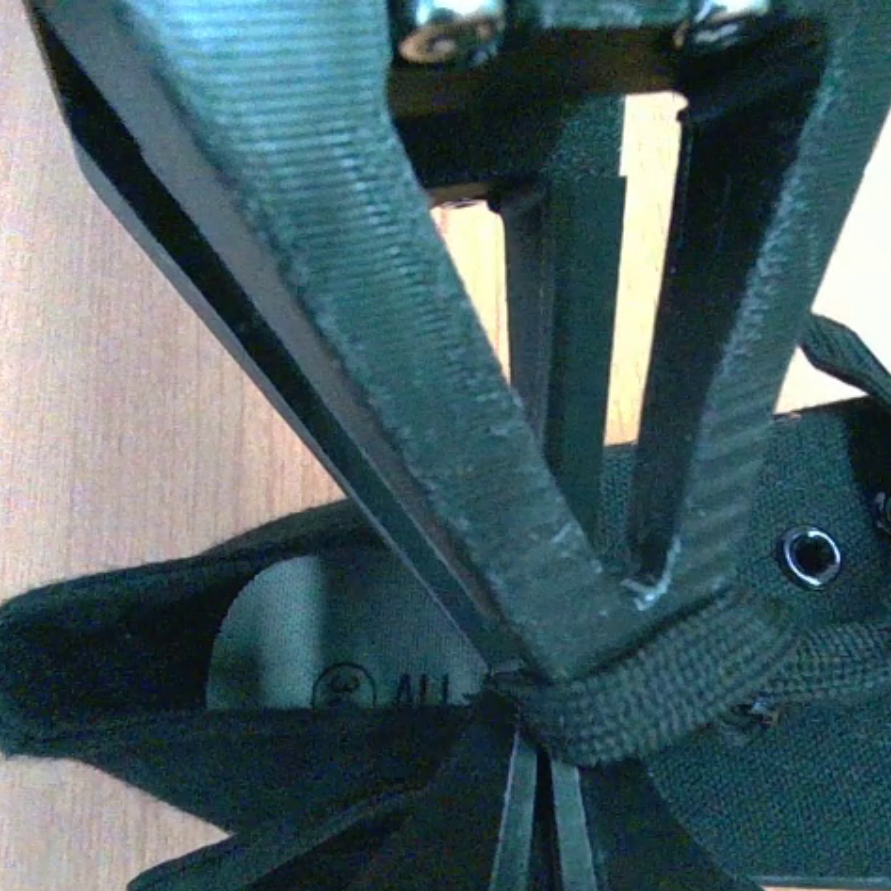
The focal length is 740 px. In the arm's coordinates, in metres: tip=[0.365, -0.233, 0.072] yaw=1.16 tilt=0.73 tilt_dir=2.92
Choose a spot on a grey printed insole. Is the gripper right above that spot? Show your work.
Grey printed insole: at (336, 630)
Where the gripper would land: (546, 721)
Error right in the image ≈ -0.049 m
Error up in the image ≈ 0.013 m
Image right, in the arm's axes = (cos(yaw), sin(yaw)) = (cos(1.16), sin(1.16)) = (0.399, 0.917)
Image up, in the arm's axes = (-sin(yaw), cos(yaw)) = (-0.917, 0.399)
Move = error right × image right + error up × image up = -0.049 × (0.399, 0.917) + 0.013 × (-0.917, 0.399) = (-0.031, -0.040) m
New position = tip + move = (0.365, -0.233) + (-0.031, -0.040) = (0.334, -0.273) m
Length of the move = √((-0.031)² + (-0.040)²) = 0.051 m
Lined up (within 0.02 m)? 0.051 ≥ 0.02, so no
